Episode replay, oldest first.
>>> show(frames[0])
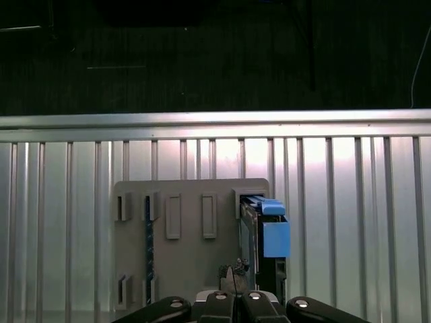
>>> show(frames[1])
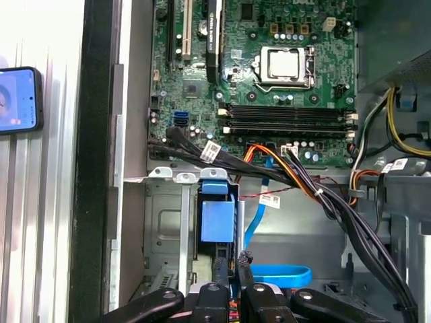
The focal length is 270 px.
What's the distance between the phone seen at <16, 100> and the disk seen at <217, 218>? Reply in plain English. Close to 30.2 cm.
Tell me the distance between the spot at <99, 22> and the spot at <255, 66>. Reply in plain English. Straight line: 19.9 cm.
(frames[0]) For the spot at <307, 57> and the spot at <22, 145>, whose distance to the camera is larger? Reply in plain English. The farther one is the spot at <307, 57>.
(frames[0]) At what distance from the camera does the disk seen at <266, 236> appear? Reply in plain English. I'd estimate 20.3 cm.
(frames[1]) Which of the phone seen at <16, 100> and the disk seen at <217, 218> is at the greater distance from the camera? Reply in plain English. It would be the phone.
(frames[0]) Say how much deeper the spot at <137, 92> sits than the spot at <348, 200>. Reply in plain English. About 79.2 cm.
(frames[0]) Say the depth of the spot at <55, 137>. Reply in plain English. Maybe 36.8 cm.
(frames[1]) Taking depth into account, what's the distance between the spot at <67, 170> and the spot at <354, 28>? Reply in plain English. About 39.5 cm, straight-line.
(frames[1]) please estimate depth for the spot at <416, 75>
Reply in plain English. It's about 26.9 cm away.
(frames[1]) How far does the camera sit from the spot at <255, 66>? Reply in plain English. Close to 31.7 cm.
